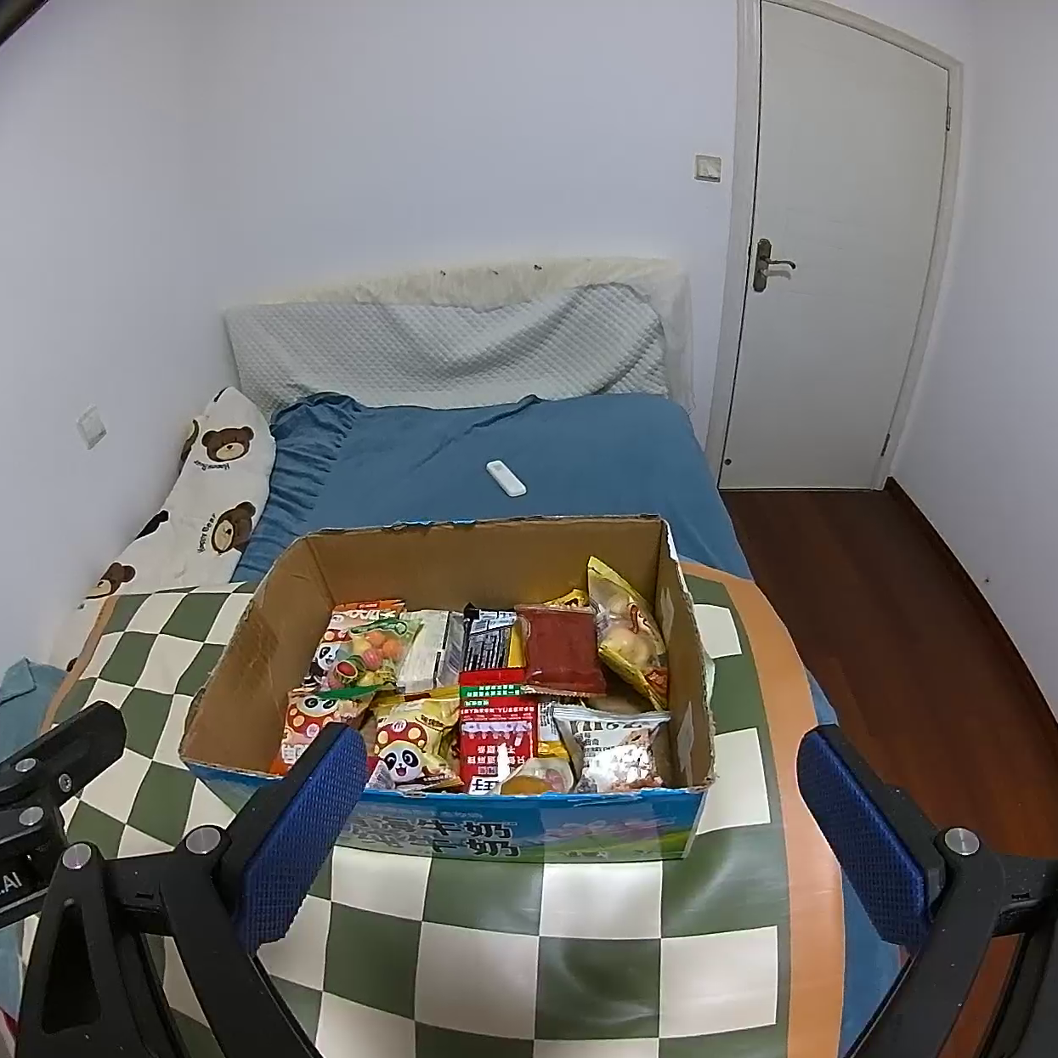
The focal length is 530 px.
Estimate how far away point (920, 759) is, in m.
1.18
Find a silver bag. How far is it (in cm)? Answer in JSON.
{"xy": [615, 749], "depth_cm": 33.0}
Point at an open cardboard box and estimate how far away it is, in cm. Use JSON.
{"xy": [243, 670], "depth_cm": 34.3}
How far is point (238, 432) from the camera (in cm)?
122.3
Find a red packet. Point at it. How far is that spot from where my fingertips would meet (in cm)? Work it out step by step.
Where the fingertips would meet: pixel (584, 720), depth ≈ 12.9 cm
Red packet: pixel (560, 645), depth ≈ 38.4 cm
Ahead = object depth - fingertip depth = 38.4 - 12.9 = 25.5 cm
Right of the fingertips ≈ -1.6 cm
Down from the fingertips ≈ 1.5 cm
Straight-line distance = sqrt(ahead^2 + right^2 + down^2) = sqrt(25.5^2 + (-1.6)^2 + 1.5^2) = 25.6 cm
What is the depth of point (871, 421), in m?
1.86
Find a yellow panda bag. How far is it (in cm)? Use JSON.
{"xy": [413, 749], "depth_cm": 33.6}
